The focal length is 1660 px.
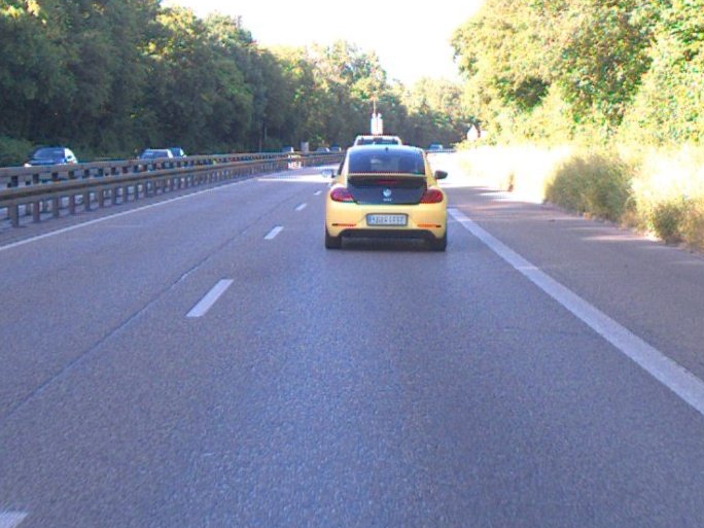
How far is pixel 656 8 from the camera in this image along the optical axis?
2012 inches

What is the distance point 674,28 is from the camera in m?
42.3

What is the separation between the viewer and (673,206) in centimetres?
2694

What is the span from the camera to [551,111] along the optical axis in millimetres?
78758

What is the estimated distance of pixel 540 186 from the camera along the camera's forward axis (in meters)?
48.8

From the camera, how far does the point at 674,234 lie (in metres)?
26.8

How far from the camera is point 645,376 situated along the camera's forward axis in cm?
1124

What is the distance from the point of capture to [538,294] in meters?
17.2
